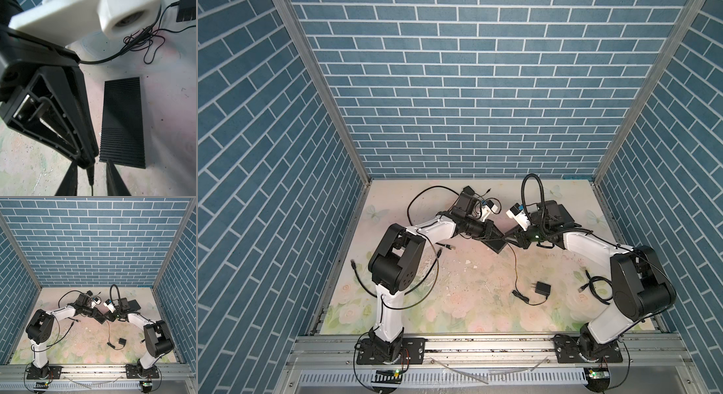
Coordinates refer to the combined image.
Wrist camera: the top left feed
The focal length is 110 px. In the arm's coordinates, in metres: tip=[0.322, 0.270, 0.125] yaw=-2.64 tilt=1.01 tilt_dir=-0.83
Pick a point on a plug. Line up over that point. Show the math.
Plug: at (90, 174)
Where the gripper would land: (88, 165)
Error right in the image ≈ 0.001 m
Error up in the image ≈ -0.006 m
Image right, in the arm's axes = (cos(yaw), sin(yaw)) = (cos(-2.64), sin(-2.64)) = (-0.877, -0.481)
Image up, in the arm's axes = (-sin(yaw), cos(yaw)) = (0.481, -0.877)
Move = error right × image right + error up × image up = 0.001 × (-0.877, -0.481) + (-0.006) × (0.481, -0.877) = (-0.004, 0.005) m
Goal = tip + move = (0.322, 0.270) + (-0.004, 0.005) = (0.318, 0.275) m
Length of the move = √((-0.004)² + 0.005²) = 0.006 m
Lined up before the move (within 0.02 m)? 0.006 < 0.02, so yes
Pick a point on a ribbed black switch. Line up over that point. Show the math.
Ribbed black switch: at (122, 122)
Where the gripper would land: (88, 165)
Error right in the image ≈ 0.027 m
Error up in the image ≈ 0.059 m
Image right, in the arm's axes = (cos(yaw), sin(yaw)) = (cos(-2.64), sin(-2.64)) = (-0.877, -0.481)
Image up, in the arm's axes = (-sin(yaw), cos(yaw)) = (0.481, -0.877)
Move = error right × image right + error up × image up = 0.027 × (-0.877, -0.481) + 0.059 × (0.481, -0.877) = (0.005, -0.065) m
Goal = tip + move = (0.322, 0.270) + (0.005, -0.065) = (0.327, 0.205) m
Length of the move = √(0.005² + (-0.065)²) = 0.065 m
Lined up before the move (within 0.02 m)? 0.065 ≥ 0.02, so no
